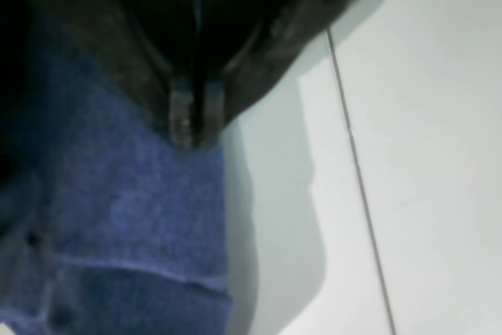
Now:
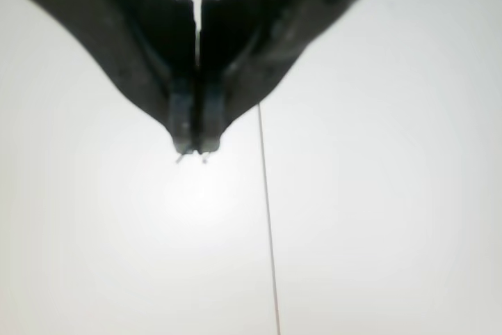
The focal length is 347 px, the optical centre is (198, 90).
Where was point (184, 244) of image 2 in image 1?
out of view
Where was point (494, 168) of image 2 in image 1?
out of view
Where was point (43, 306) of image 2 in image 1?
out of view
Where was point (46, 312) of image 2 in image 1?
out of view
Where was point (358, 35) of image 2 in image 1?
out of view
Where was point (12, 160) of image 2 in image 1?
out of view
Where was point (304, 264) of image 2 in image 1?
out of view
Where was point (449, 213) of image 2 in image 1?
out of view
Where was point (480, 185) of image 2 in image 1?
out of view
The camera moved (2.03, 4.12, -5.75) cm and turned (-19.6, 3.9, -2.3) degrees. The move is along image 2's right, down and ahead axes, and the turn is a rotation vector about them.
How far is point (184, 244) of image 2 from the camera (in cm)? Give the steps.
Match in image 1: out of view, so can't triangulate
Depth by eye: about 24.2 cm
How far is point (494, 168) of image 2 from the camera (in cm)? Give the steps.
Match in image 1: out of view, so can't triangulate
Depth by eye: about 14.9 cm
